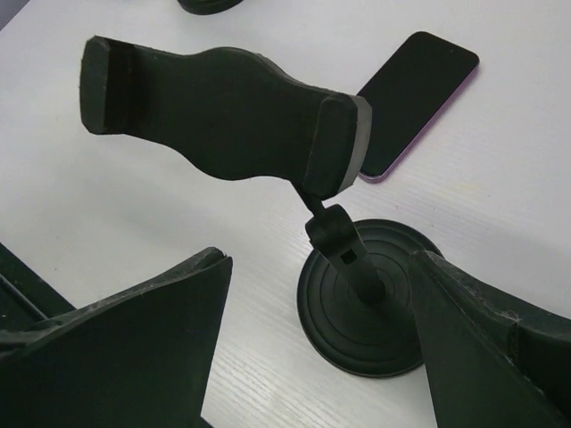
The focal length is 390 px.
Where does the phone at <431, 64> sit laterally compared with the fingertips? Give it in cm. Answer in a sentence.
The lateral shift required before the jaws line up with the phone at <431, 64> is 9.6 cm to the right.

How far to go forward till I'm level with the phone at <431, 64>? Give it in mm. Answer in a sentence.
The phone at <431, 64> lies ahead of the gripper tips, along the gripper axis, by 234 mm.

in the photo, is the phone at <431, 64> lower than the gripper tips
No.

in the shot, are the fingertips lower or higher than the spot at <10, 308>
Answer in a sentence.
The fingertips are higher in the shot.

